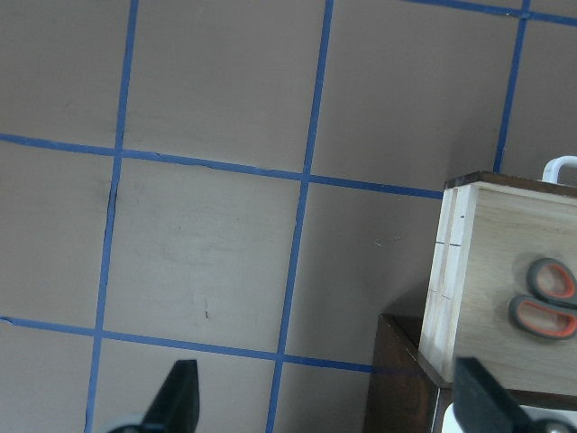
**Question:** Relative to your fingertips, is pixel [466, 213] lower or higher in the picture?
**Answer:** Higher.

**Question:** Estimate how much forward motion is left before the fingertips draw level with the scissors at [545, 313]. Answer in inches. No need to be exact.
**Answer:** 10 inches.

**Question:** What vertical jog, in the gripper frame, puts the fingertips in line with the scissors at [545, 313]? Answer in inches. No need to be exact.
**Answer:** 3 inches down.

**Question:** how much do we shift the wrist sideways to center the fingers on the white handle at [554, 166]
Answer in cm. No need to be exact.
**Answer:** 23 centimeters right.

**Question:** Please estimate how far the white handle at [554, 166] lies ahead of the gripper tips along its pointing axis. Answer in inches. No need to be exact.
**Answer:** 9 inches.

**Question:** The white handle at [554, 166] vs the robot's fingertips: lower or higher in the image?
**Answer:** Higher.

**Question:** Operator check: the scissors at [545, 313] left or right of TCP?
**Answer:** Right.

